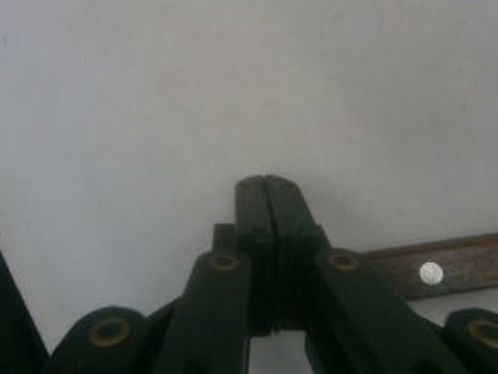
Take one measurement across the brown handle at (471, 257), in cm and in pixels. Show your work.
True size: about 1.4 cm
Edges: (469, 238), (476, 288)
Apparent size = sqrt((476 - 469)^2 + (288 - 238)^2) = 50 px
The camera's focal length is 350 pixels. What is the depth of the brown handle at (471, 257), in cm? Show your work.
Distance from the camera = focal length * true size / apparent size = 350 * 1.4 / 50 = 9.8 cm
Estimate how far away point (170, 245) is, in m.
0.115
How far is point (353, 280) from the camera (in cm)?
6.3
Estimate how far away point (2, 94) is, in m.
0.138
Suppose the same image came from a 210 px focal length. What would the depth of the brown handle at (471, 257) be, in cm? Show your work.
Distance from the camera = focal length * true size / apparent size = 210 * 1.4 / 50 = 5.9 cm
